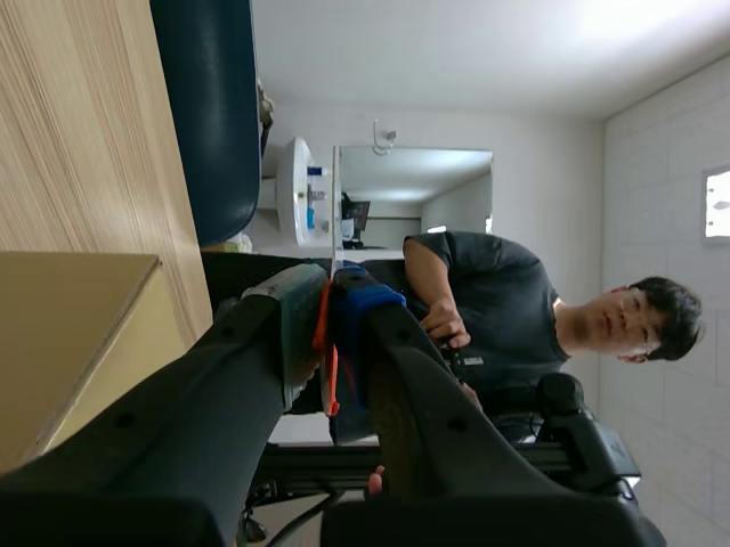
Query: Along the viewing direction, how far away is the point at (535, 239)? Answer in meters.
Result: 2.749 m
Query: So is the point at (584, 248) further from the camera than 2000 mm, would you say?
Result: yes
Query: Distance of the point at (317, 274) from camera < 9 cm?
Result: no
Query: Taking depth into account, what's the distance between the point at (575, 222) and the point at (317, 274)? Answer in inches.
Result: 115.6 in
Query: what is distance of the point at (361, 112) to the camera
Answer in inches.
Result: 104.8 in
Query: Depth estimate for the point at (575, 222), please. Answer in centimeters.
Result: 274.8 cm
